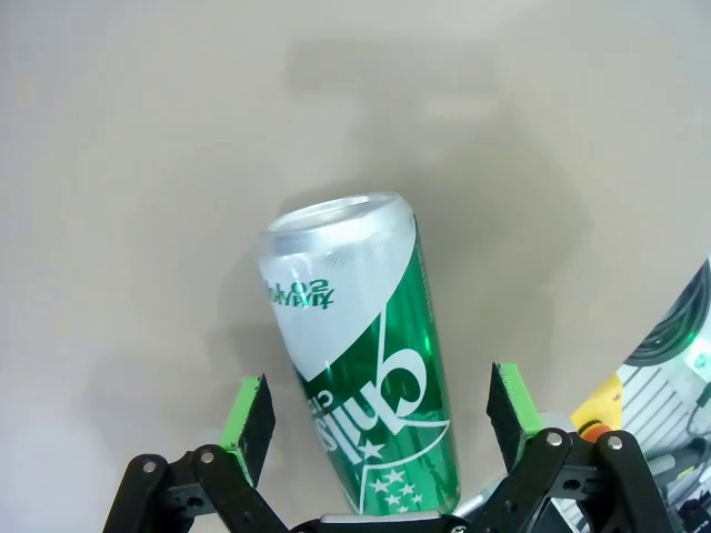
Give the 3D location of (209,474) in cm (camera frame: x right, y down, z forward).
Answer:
(-3.9, 5.3, 9.2)

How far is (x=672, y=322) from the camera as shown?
294mm

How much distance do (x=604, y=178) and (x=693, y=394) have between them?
39.5 centimetres

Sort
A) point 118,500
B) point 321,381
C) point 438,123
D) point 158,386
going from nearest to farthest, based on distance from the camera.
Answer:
point 118,500
point 321,381
point 438,123
point 158,386

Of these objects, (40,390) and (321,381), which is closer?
(321,381)

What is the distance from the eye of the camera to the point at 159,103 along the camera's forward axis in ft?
0.443

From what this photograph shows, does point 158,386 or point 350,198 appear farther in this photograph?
point 158,386

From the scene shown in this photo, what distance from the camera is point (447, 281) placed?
161mm

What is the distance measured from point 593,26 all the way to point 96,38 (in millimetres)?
215

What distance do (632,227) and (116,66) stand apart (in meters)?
0.239

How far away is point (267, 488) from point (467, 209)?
173 millimetres

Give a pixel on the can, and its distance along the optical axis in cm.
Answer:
[361,368], 11.4 cm

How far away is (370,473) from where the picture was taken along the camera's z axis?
128 mm

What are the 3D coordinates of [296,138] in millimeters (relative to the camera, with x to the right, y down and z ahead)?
(-23, -50, 142)

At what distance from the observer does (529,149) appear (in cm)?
14.6

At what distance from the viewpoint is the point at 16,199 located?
0.141m

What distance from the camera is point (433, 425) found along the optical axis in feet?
0.422

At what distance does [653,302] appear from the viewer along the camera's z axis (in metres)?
0.169
